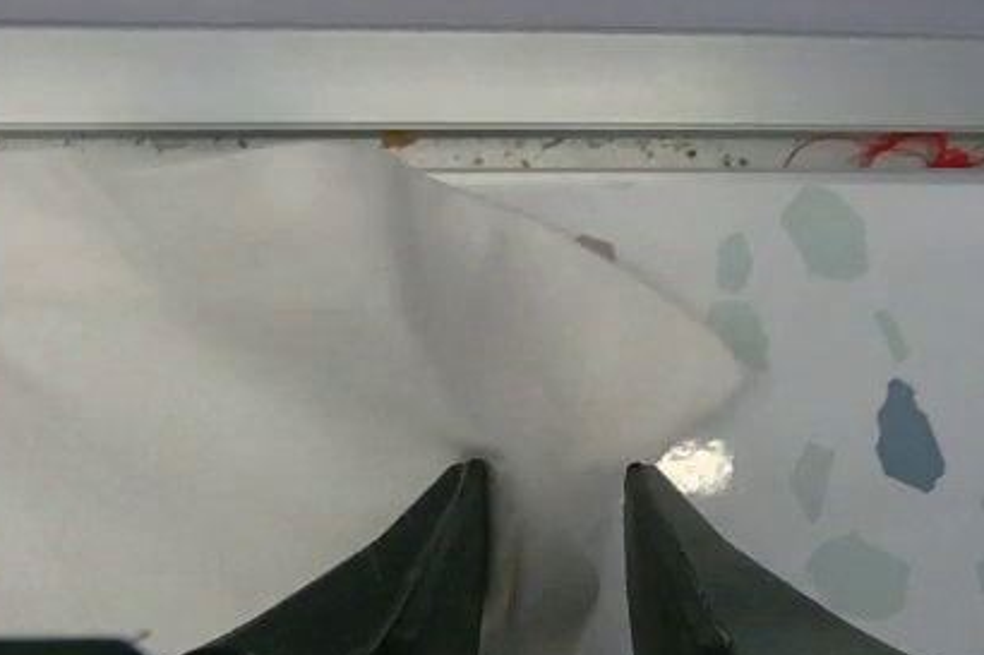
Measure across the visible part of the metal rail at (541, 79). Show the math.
True size ~ 2.0 cm
Edges: (541, 128), (542, 35)
Size in pixels = sqrt((542 - 541)**2 + (128 - 35)**2) = 93 px
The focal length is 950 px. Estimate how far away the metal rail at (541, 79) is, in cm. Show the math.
Depth = focal length * true size / size in pixels = 950 * 2.0 / 93 = 20.4 cm
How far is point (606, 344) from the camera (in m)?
0.168
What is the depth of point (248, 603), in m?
0.156
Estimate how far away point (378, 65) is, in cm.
19.1
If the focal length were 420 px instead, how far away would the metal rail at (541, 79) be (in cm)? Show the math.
Depth = focal length * true size / size in pixels = 420 * 2.0 / 93 = 9.0 cm
